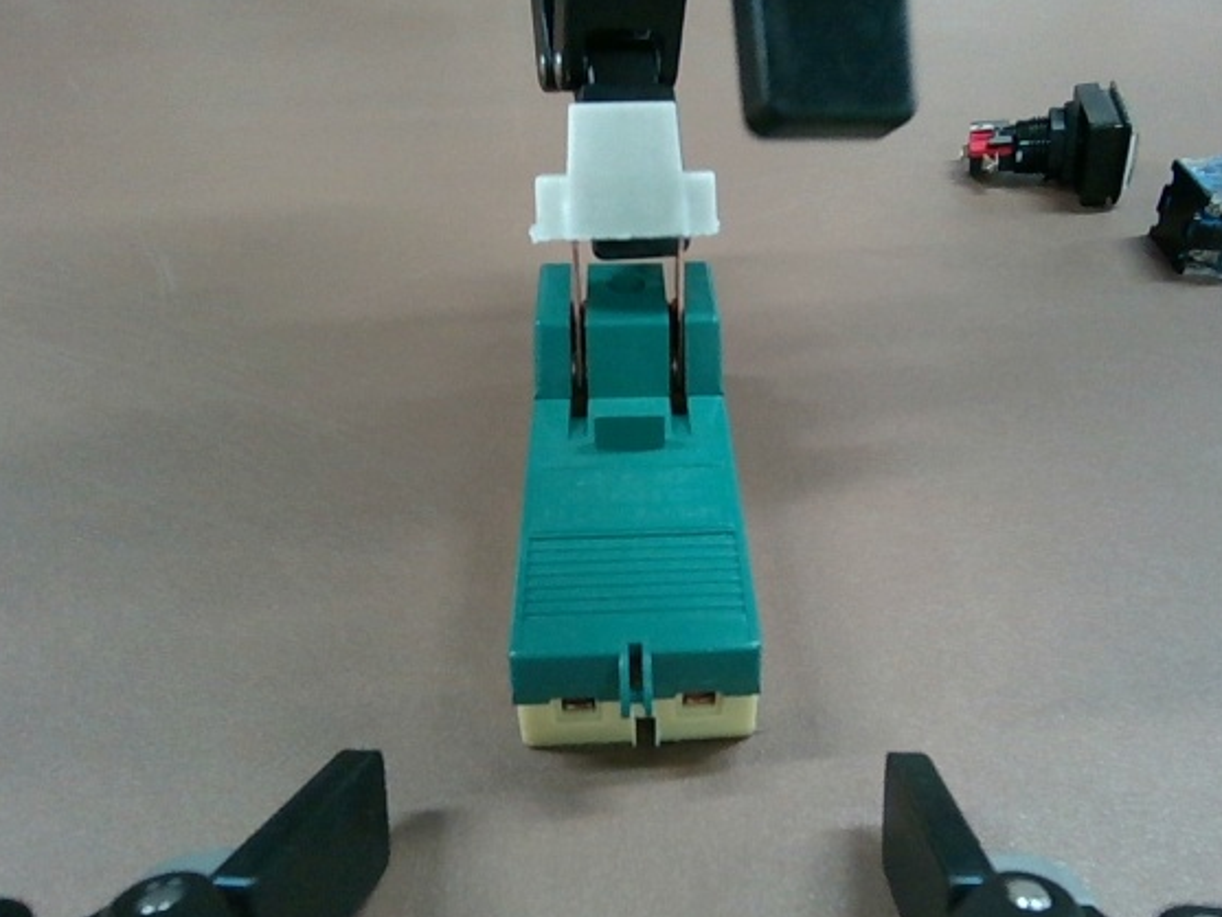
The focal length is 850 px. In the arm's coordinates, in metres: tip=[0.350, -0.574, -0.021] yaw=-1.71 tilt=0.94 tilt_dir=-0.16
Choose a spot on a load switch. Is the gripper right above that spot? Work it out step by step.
Load switch: at (637, 558)
Where the gripper would land: (635, 800)
Error right in the picture ~ 0.001 m
Error up in the picture ~ 0.024 m
Picture right, in the arm's axes = (cos(yaw), sin(yaw)) = (cos(-1.71), sin(-1.71)) = (-0.139, -0.990)
Picture up, in the arm's axes = (-sin(yaw), cos(yaw)) = (0.990, -0.139)
Move = error right * picture right + error up * picture up = 0.001 * (-0.139, -0.990) + 0.024 * (0.990, -0.139) = (0.024, -0.004) m
Target = tip + move = (0.350, -0.574) + (0.024, -0.004) = (0.374, -0.578) m
Distance to move = sqrt(0.024**2 + (-0.004)**2) = 0.024 m
Lined up (within 0.02 m)? 0.024 >= 0.02, so no
